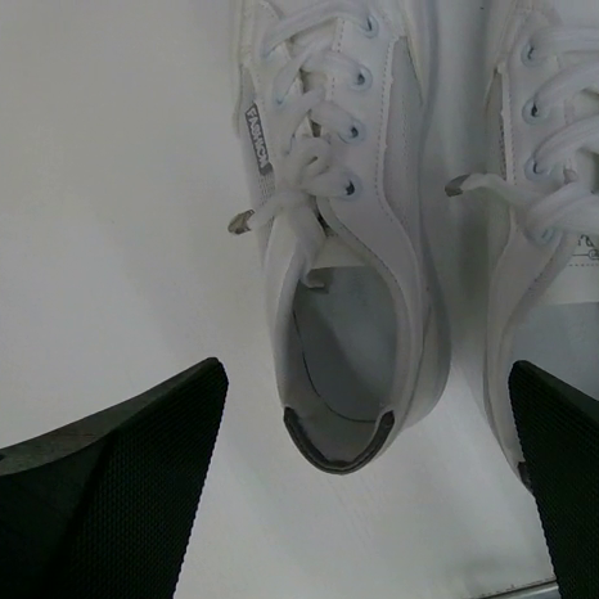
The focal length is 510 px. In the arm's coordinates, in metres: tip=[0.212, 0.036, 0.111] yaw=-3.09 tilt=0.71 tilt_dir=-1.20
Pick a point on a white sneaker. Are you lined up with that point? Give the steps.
White sneaker: pixel (333, 73)
Going straight down, the gripper lands at: (390, 339)
Offset right in the picture ≈ -0.020 m
Offset up in the picture ≈ 0.090 m
Picture right, in the arm's axes = (cos(yaw), sin(yaw)) = (cos(-3.09), sin(-3.09)) = (-0.999, -0.052)
Picture up, in the arm's axes = (-sin(yaw), cos(yaw)) = (0.052, -0.999)
Move = offset right * picture right + offset up * picture up = -0.020 * (-0.999, -0.052) + 0.090 * (0.052, -0.999) = (0.025, -0.089) m
Target = tip + move = (0.212, 0.036) + (0.025, -0.089) = (0.237, -0.053) m
Length of the move = sqrt(0.025^2 + (-0.089)^2) = 0.092 m
Lined up (within 0.02 m)? 0.092 >= 0.02, so no
